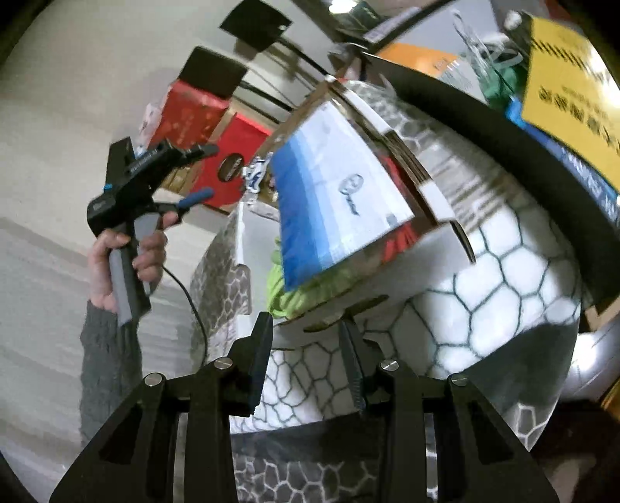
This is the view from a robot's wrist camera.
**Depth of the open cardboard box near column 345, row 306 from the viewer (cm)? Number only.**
14.3

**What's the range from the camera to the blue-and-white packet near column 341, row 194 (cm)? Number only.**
15.4

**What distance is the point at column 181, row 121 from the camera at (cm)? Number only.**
61.6

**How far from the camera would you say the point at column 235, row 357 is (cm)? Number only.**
8.4

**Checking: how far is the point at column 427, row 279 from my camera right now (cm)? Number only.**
13.2

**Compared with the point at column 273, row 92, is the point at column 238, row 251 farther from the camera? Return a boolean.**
False

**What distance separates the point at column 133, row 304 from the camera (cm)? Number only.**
19.3

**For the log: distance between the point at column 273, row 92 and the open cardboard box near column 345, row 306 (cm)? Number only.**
104.9

